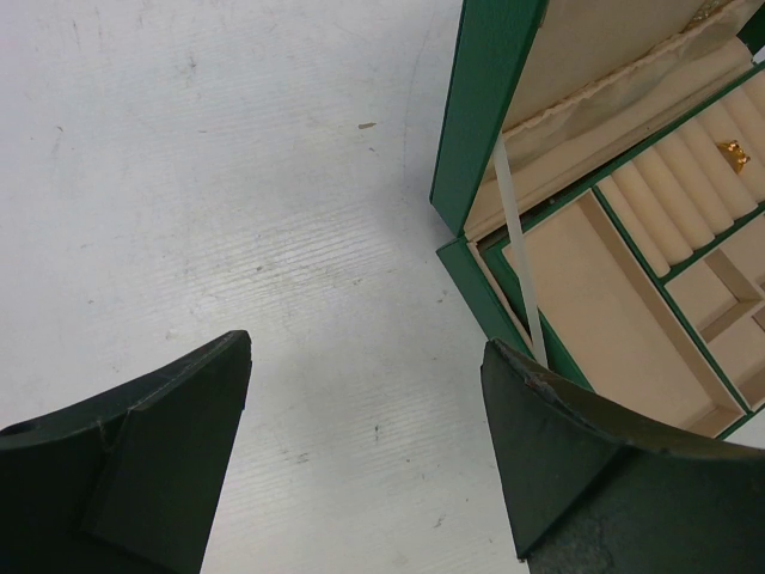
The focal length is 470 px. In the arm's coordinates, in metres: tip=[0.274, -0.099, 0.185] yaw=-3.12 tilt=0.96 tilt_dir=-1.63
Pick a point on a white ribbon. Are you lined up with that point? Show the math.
White ribbon: at (514, 229)
Going straight down, the gripper lands at: (346, 334)
Error right in the image ≈ 0.067 m
Error up in the image ≈ 0.049 m
Image right, in the arm's axes = (cos(yaw), sin(yaw)) = (cos(-3.12), sin(-3.12)) = (-1.000, -0.022)
Image up, in the arm's axes = (-sin(yaw), cos(yaw)) = (0.022, -1.000)
Move = error right × image right + error up × image up = 0.067 × (-1.000, -0.022) + 0.049 × (0.022, -1.000) = (-0.066, -0.050) m
Target = tip + move = (0.274, -0.099) + (-0.066, -0.050) = (0.208, -0.149) m
Distance to move = √((-0.066)² + (-0.050)²) = 0.083 m
Lined up (within 0.02 m)? 0.083 ≥ 0.02, so no
